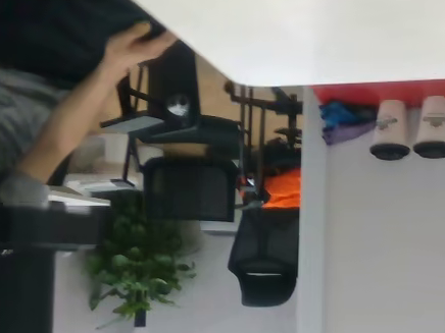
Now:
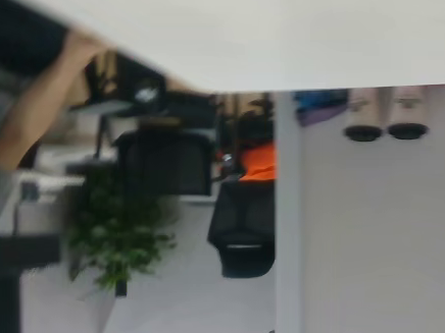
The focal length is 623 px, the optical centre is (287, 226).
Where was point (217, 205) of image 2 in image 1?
[239, 232]
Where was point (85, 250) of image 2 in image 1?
[106, 278]
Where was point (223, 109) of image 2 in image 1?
[249, 136]
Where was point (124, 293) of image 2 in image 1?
[142, 324]
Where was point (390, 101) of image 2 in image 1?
[418, 120]
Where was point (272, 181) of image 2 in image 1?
[295, 207]
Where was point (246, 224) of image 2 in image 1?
[267, 252]
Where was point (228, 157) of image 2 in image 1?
[251, 182]
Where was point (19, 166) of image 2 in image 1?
[50, 181]
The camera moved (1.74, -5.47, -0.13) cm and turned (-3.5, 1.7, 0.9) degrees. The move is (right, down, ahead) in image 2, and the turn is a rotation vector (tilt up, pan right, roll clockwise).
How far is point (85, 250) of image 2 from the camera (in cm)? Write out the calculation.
Same point in image 1: (106, 278)
Lens distortion: small
Without the rotation = (106, 278) rotated by (3.5, -1.7, -0.9) degrees = (87, 243)
Disparity in y = 243 - 250 = -7 px, too small to triangulate
Depth by eye ≈ 531.2 cm
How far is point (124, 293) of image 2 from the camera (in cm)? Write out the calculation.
Same point in image 1: (142, 324)
Lens distortion: small
Without the rotation = (142, 324) rotated by (3.5, -1.7, -0.9) degrees = (125, 288)
Disparity in y = 288 - 293 = -5 px, too small to triangulate
Depth by eye ≈ 526.8 cm
